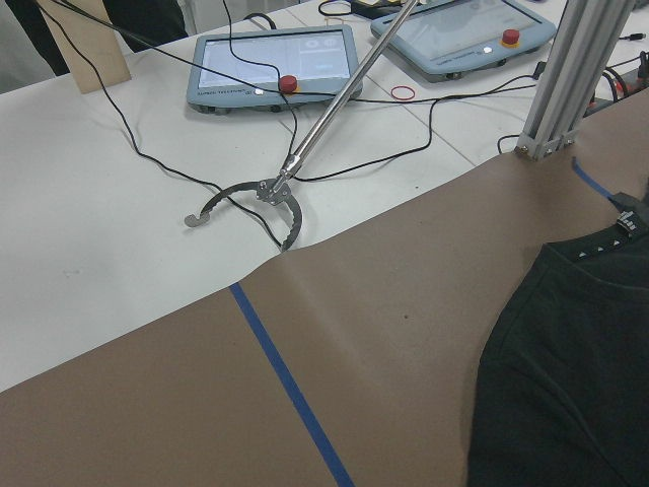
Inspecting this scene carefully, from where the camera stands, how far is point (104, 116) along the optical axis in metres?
0.81

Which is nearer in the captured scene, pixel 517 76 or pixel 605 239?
pixel 605 239

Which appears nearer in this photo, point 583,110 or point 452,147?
point 583,110

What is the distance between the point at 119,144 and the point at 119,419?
516 mm

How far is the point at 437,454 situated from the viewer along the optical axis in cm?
35.3

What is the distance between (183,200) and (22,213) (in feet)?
0.75

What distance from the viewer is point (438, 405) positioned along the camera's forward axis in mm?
376

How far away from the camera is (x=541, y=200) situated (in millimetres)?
510

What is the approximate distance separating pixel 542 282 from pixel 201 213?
1.395 ft

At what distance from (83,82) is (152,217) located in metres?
0.36

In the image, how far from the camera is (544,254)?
45.6cm

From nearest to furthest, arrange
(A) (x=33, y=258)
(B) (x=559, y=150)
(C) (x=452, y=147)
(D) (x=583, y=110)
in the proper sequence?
(D) (x=583, y=110) → (B) (x=559, y=150) → (A) (x=33, y=258) → (C) (x=452, y=147)

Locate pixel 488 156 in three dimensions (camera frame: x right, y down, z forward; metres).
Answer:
(0.246, -0.135, 0.712)

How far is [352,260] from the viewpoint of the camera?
1.528 feet

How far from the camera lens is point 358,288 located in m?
0.45

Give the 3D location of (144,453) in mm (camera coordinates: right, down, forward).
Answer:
(-137, 157, 358)

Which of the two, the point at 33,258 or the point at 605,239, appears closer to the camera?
the point at 605,239

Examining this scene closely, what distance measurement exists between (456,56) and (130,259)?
642 mm

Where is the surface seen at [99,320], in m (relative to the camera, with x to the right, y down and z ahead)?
(-0.264, 0.087, 0.554)

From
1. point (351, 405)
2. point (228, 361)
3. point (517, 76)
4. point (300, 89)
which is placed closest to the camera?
point (351, 405)

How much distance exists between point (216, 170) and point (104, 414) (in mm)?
417

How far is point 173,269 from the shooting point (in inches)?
23.50

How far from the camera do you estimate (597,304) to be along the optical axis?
0.42 meters
